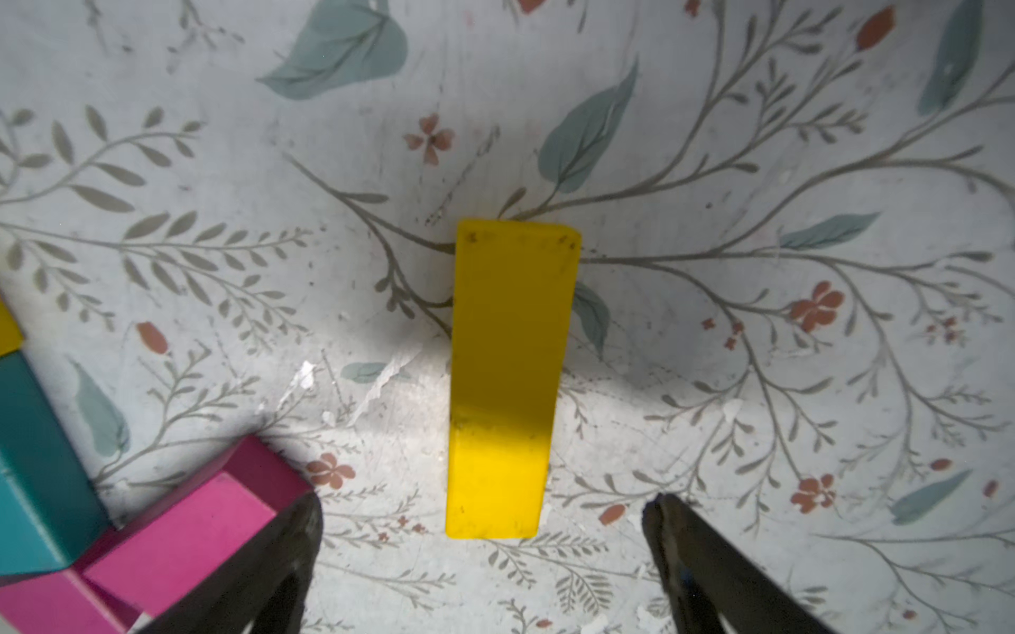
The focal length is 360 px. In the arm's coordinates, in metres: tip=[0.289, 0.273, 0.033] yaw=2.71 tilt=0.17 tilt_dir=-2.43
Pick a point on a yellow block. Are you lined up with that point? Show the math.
Yellow block: pixel (516, 260)
Going straight down, the gripper lands at: (493, 483)
Error right in the picture ≈ 0.006 m
Error up in the picture ≈ 0.062 m
Picture right, in the arm's axes = (cos(yaw), sin(yaw)) = (cos(2.71), sin(2.71)) = (-0.908, 0.418)
Picture up, in the arm's axes = (-sin(yaw), cos(yaw)) = (-0.418, -0.908)
Move = error right × picture right + error up × picture up = 0.006 × (-0.908, 0.418) + 0.062 × (-0.418, -0.908) = (-0.031, -0.054) m
Target = tip + move = (0.289, 0.273) + (-0.031, -0.054) = (0.258, 0.219) m
Length of the move = √((-0.031)² + (-0.054)²) = 0.062 m
Lined up (within 0.02 m)? 0.062 ≥ 0.02, so no
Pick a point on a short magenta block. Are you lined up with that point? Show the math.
Short magenta block: pixel (188, 533)
Going straight down, the gripper lands at: (493, 483)
Error right in the picture ≈ -0.089 m
Error up in the picture ≈ -0.012 m
Picture right, in the arm's axes = (cos(yaw), sin(yaw)) = (cos(2.71), sin(2.71)) = (-0.908, 0.418)
Picture up, in the arm's axes = (-sin(yaw), cos(yaw)) = (-0.418, -0.908)
Move = error right × picture right + error up × picture up = -0.089 × (-0.908, 0.418) + (-0.012) × (-0.418, -0.908) = (0.086, -0.026) m
Target = tip + move = (0.289, 0.273) + (0.086, -0.026) = (0.375, 0.247) m
Length of the move = √(0.086² + (-0.026)²) = 0.090 m
Lined up (within 0.02 m)? 0.090 ≥ 0.02, so no
